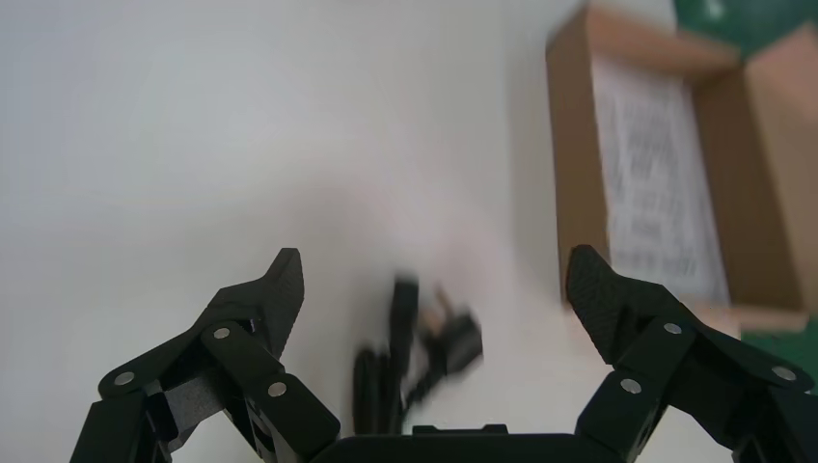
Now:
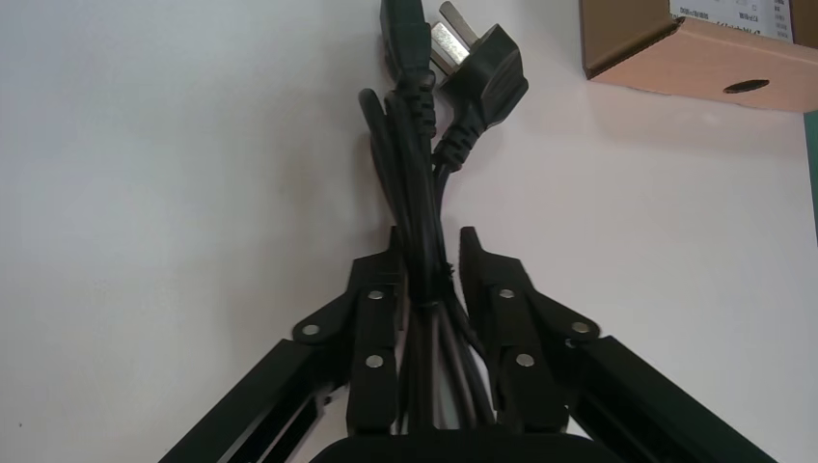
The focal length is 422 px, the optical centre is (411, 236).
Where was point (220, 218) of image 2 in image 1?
hidden
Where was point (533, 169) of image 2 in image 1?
[520, 375]
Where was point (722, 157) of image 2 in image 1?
hidden
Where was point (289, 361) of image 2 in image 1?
on the gripper
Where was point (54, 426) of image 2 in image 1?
out of view
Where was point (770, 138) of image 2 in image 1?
hidden
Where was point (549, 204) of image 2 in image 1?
[532, 402]
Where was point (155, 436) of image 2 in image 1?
out of view
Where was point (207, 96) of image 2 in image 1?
[311, 338]
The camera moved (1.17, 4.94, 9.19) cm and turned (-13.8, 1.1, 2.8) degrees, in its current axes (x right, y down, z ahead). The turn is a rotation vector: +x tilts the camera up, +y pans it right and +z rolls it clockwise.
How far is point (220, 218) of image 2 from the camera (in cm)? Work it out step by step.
In image 1: hidden, so can't triangulate
Depth ≈ 14.0 cm
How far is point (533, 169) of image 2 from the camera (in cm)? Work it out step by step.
In image 1: (520, 375)
Lens distortion: small
Corrected for the turn = (520, 375) rotated by (13.8, -1.1, -2.8) degrees = (510, 263)
Disparity in y = 263 - 169 = 94 px
Pixels from centre = 263 - 236 = 27 px
Depth = (focal length × move down - pixels from centre × move ahead) / disparity = (422 × 4.94 - 27 × 9.19) / 94 = (2084.68 - 248.13) / 94 = 1836.55 / 94 = 19.5 cm
